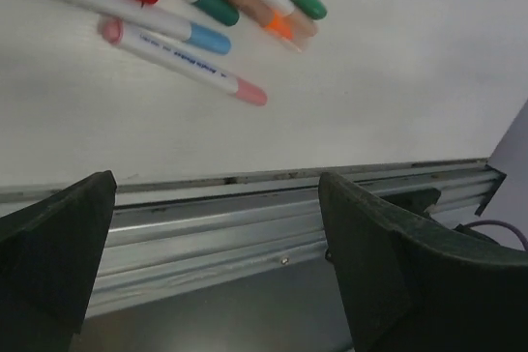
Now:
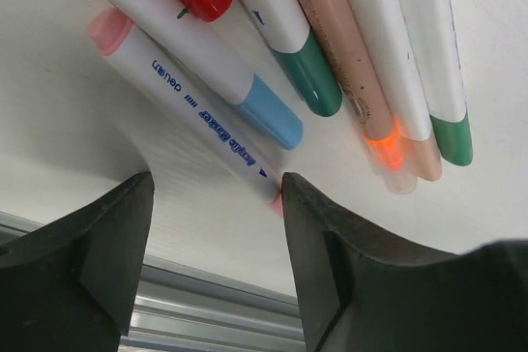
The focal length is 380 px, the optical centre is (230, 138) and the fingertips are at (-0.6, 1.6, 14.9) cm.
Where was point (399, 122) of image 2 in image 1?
[274, 9]
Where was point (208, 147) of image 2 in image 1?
[187, 72]
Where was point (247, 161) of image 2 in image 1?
[211, 71]
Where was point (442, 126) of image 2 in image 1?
[298, 1]
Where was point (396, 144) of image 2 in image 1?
[280, 23]
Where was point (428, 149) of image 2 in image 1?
[300, 17]
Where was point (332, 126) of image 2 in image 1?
[242, 29]
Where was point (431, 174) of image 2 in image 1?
[311, 31]
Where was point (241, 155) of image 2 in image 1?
[207, 68]
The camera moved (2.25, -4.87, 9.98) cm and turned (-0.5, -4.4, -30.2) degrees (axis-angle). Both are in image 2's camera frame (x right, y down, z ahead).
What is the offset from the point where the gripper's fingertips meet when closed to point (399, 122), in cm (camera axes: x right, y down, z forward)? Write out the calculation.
Match in image 1: (274, 9)
Lens distortion: small
With the camera's turn undone = (274, 9) rotated by (0.5, 4.4, 30.2) degrees = (364, 51)
Disparity in y = 51 - 122 = -71 px
Pixels from centre = 51 - 138 = -87 px
Depth = (focal length × move down - pixels from centre × move ahead) / disparity = (380 × (-4.87) - (-87) × 9.98) / (-71) = (-1850.6 - (-868.26)) / (-71) = -982.34 / (-71) = 13.8 cm
Right of the camera = (x - centre x) × depth / focal length = (399 - 230) × 13.8 / 380 = 6.1 cm
Down from the camera = (y - centre y) × depth / focal length = (122 - 138) × 13.8 / 380 = -0.6 cm
From the fingertips = (right, down, depth) - fingertips = (6.1, -0.6, 13.8) - (-0.6, 1.6, 14.9) = (6.7, -2.2, -1.1) cm
Between the fingers? no
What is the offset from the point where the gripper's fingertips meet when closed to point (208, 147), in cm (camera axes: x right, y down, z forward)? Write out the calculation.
Match in image 1: (187, 72)
Lens distortion: small
With the camera's turn undone = (187, 72) rotated by (0.5, 4.4, 30.2) degrees = (255, 64)
Disparity in y = 64 - 147 = -83 px
Pixels from centre = 64 - 138 = -74 px
Depth = (focal length × move down - pixels from centre × move ahead) / disparity = (380 × (-4.87) - (-74) × 9.98) / (-83) = (-1850.6 - (-738.52)) / (-83) = -1112.08 / (-83) = 13.4 cm
Right of the camera = (x - centre x) × depth / focal length = (208 - 230) × 13.4 / 380 = -0.8 cm
Down from the camera = (y - centre y) × depth / focal length = (147 - 138) × 13.4 / 380 = 0.3 cm
From the fingertips = (right, down, depth) - fingertips = (-0.8, 0.3, 13.4) - (-0.6, 1.6, 14.9) = (-0.2, -1.3, -1.5) cm
Between the fingers? no
